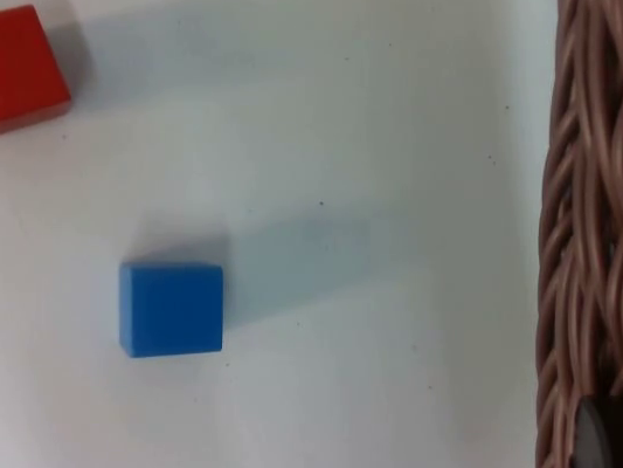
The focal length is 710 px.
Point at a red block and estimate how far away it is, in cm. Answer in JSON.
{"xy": [28, 66], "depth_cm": 21.1}
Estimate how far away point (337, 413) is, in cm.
28.5
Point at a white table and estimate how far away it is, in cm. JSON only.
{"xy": [371, 131], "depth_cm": 29.1}
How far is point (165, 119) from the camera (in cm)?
25.6
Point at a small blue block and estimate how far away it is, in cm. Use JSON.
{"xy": [172, 308], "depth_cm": 23.0}
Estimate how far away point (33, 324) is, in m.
0.237
